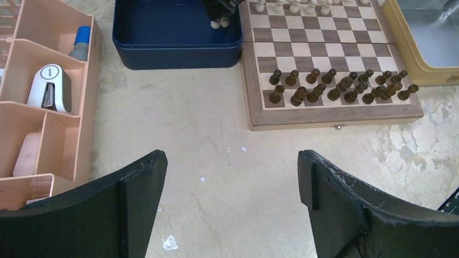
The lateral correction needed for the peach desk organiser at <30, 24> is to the left.
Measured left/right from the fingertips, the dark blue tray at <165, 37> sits 131 millimeters to the left.
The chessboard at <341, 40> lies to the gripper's right.
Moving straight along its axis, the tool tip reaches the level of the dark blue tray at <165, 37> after 305 millimeters.
